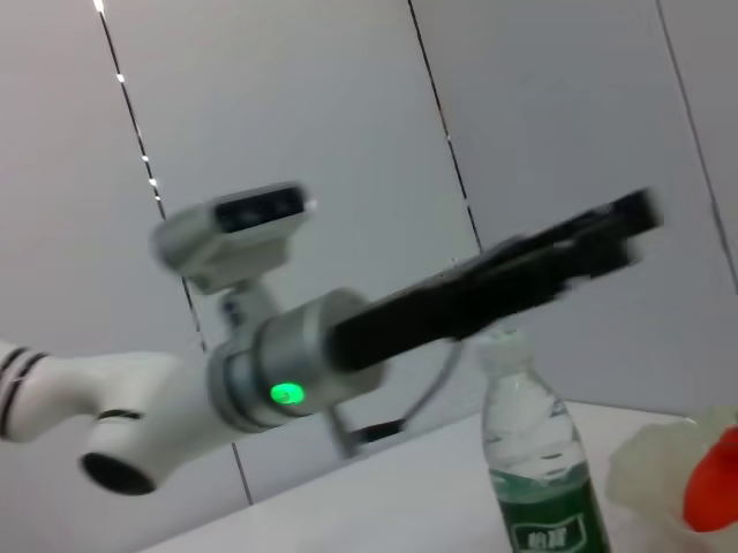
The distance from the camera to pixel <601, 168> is 73.7 cm.
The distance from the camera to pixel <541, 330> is 91.8 cm.
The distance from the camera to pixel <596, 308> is 80.6 cm.
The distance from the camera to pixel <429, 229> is 97.5 cm.
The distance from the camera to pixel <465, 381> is 97.5 cm.
